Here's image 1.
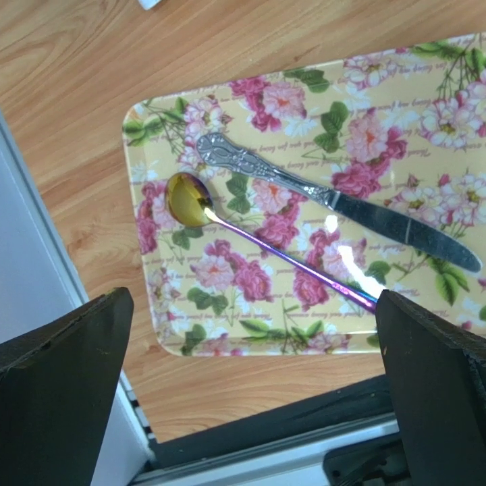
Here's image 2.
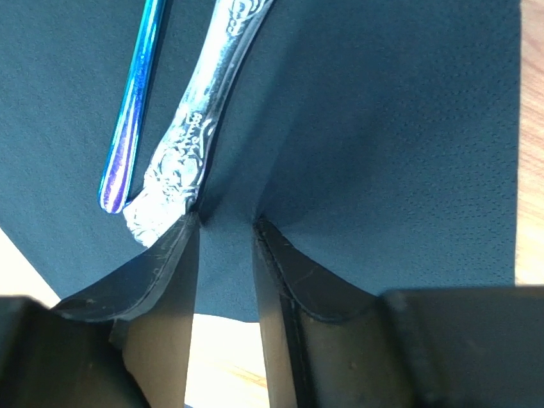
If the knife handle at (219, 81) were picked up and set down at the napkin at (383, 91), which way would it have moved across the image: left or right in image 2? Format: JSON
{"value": "right"}

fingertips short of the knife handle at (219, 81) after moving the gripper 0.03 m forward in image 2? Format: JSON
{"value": false}

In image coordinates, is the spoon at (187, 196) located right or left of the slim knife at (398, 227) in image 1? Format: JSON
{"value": "left"}

